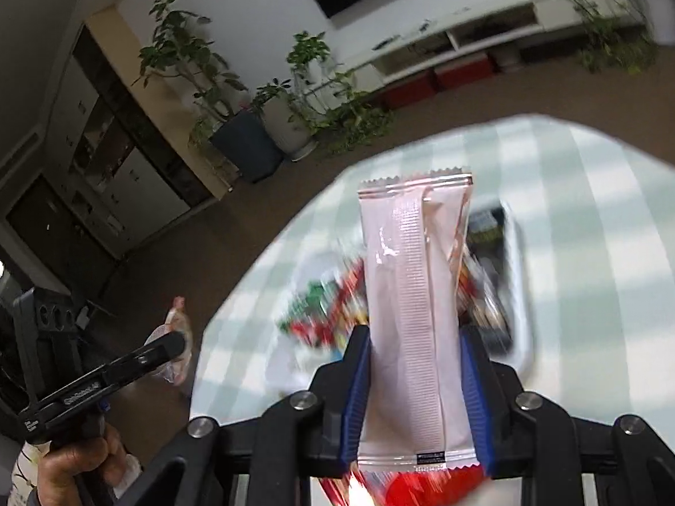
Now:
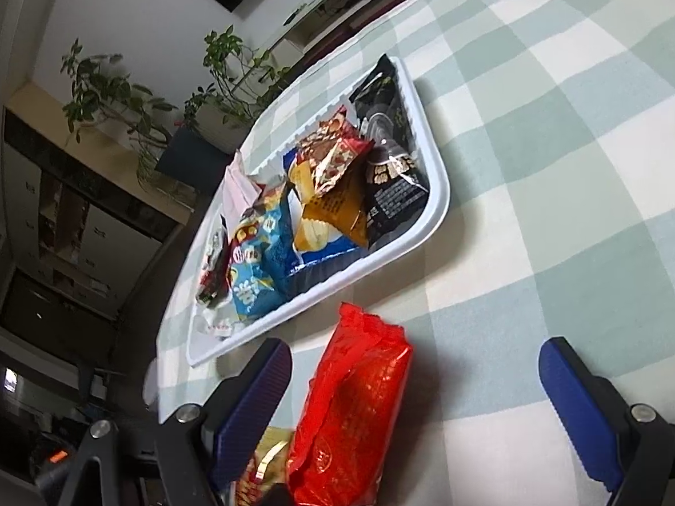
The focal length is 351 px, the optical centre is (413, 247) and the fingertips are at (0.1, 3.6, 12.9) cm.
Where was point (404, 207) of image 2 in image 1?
[492, 348]
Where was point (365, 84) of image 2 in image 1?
[477, 217]
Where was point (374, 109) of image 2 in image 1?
[482, 252]
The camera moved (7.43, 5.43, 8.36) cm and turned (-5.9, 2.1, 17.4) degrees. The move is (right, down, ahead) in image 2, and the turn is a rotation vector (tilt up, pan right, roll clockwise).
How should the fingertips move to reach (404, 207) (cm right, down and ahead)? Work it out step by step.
Match in image 1: (492, 348)
Lens distortion: too large to triangulate
Estimated depth ≈ 19.2 cm
Right of the camera = (x − centre x) × depth ÷ focal length = (404 − 413) × 19.2 ÷ 351 = -0.5 cm
Down from the camera = (y − centre y) × depth ÷ focal length = (207 − 247) × 19.2 ÷ 351 = -2.2 cm
Offset = (right, down, depth) − fingertips = (-0.5, -2.2, 19.2) − (0.1, 3.6, 12.9) = (-0.6, -5.8, 6.3) cm
Between the fingers? no
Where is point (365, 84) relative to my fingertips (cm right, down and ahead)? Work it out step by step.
Match in image 1: (477, 217)
Lens distortion: too large to triangulate
Estimated depth ≈ 26.3 cm
Right of the camera ≈ -3.9 cm
Down from the camera ≈ -13.4 cm
Offset = (right, down, depth) − fingertips = (-3.9, -13.4, 26.3) − (0.1, 3.6, 12.9) = (-4.0, -17.0, 13.4) cm
Between the fingers? no
